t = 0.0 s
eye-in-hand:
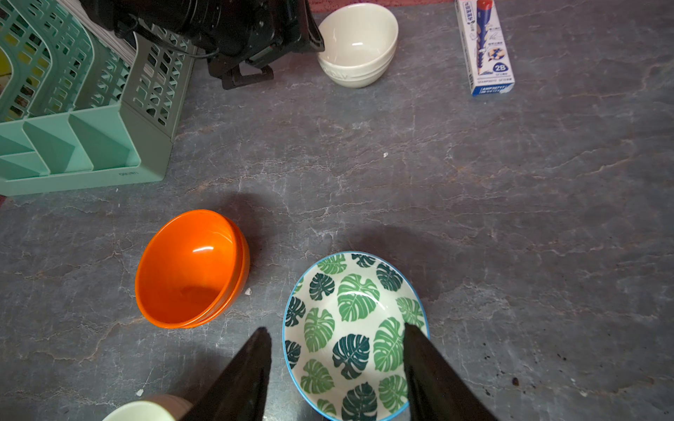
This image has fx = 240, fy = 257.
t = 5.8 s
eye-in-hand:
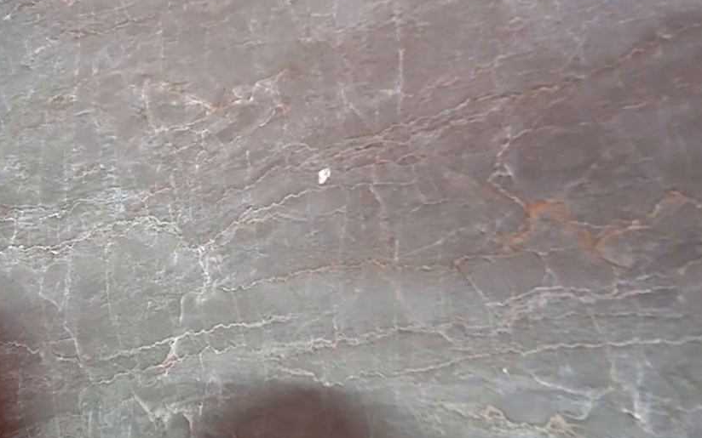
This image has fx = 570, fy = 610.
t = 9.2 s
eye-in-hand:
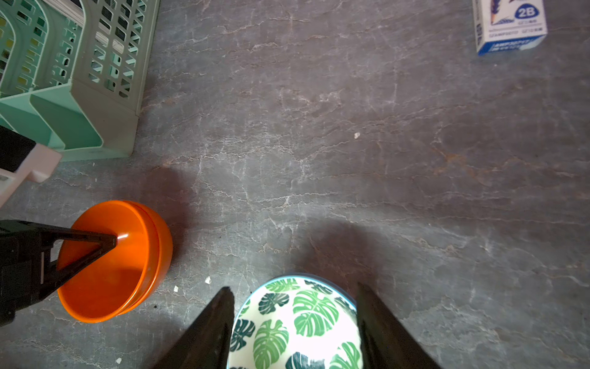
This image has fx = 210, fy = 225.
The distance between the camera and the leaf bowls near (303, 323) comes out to 19.5 cm.
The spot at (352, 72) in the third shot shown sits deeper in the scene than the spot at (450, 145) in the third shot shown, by 4.4 cm.
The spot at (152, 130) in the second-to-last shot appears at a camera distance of 30.0 cm.
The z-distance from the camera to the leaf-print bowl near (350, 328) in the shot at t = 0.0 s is 23.9 cm.
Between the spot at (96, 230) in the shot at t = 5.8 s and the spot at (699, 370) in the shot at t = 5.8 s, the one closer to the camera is the spot at (699, 370) in the shot at t = 5.8 s.
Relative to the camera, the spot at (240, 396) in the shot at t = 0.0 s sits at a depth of 6.8 cm.
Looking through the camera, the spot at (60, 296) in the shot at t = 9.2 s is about 22.3 cm away.
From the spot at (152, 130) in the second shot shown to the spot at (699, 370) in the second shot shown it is 26.3 cm.
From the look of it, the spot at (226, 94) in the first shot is 41.3 cm from the camera.
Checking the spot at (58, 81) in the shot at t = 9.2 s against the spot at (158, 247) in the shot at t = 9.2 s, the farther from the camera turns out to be the spot at (58, 81) in the shot at t = 9.2 s.
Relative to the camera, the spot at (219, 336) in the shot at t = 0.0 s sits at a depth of 27.8 cm.
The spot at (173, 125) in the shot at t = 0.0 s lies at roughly 40.0 cm from the camera.
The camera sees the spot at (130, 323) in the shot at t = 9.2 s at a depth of 27.2 cm.
